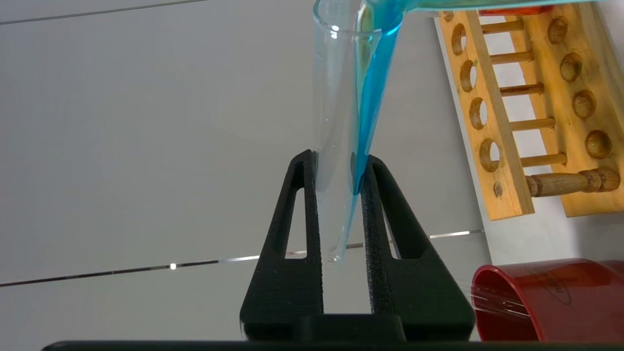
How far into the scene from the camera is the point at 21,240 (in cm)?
41.0

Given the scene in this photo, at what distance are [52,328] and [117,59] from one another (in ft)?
1.21

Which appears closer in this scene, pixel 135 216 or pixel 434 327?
pixel 434 327

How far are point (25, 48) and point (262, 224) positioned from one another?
0.43m

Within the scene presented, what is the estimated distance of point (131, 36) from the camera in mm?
456

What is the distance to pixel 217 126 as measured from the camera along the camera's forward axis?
43.9 cm

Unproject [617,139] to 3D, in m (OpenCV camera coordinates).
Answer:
(0.195, -0.021, 0.197)

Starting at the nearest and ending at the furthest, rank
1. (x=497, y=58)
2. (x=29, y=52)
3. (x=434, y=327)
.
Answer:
(x=434, y=327) → (x=497, y=58) → (x=29, y=52)

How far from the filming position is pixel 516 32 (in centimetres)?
27.2

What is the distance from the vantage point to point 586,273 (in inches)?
7.84

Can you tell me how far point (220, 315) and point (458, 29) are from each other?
400 millimetres

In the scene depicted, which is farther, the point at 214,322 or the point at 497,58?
the point at 214,322

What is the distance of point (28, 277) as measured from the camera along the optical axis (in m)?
0.40

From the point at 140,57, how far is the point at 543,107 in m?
0.49

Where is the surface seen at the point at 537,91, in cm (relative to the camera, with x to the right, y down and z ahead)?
(18.4, -6.6, 25.1)

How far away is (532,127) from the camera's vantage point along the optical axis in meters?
0.24

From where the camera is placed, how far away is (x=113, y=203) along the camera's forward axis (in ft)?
1.38

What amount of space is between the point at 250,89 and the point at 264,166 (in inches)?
4.46

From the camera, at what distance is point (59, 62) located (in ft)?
1.47

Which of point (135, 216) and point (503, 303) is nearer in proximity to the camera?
point (503, 303)

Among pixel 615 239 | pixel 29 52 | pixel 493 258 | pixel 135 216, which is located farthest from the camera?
pixel 29 52

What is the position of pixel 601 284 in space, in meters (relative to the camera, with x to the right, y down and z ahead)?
(0.180, 0.068, 0.191)

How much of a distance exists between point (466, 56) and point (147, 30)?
1.439 ft
